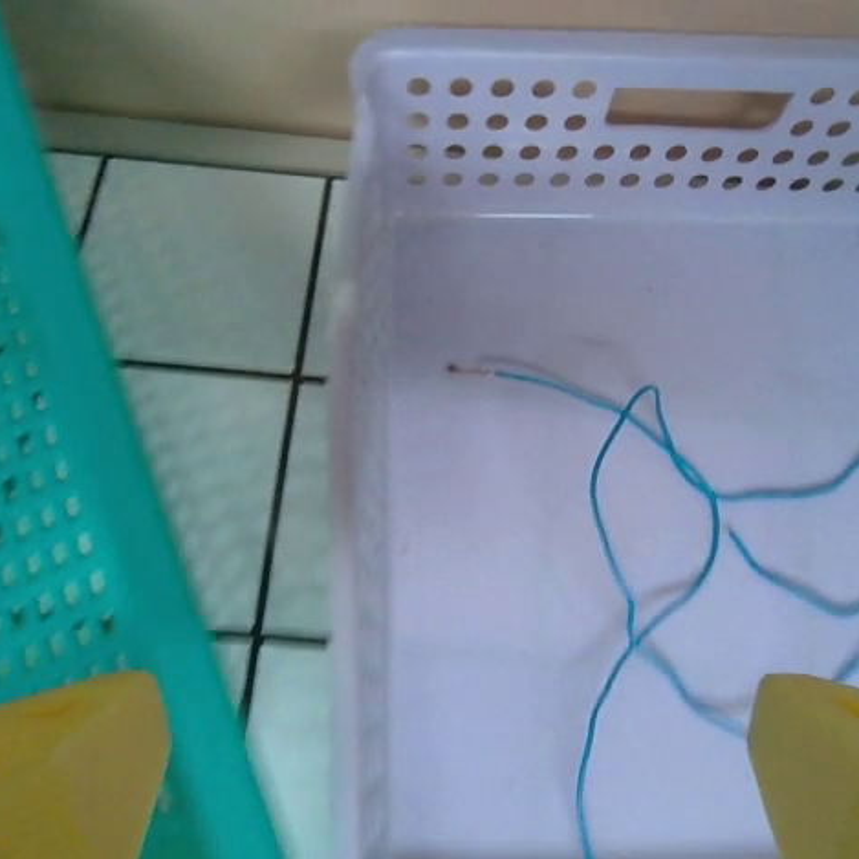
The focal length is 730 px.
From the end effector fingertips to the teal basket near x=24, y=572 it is 0.22 m.
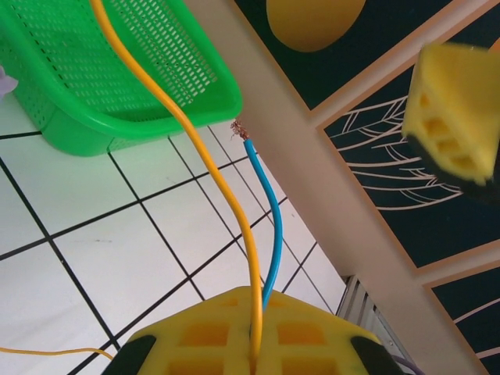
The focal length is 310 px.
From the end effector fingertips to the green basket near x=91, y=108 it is 0.20 m.
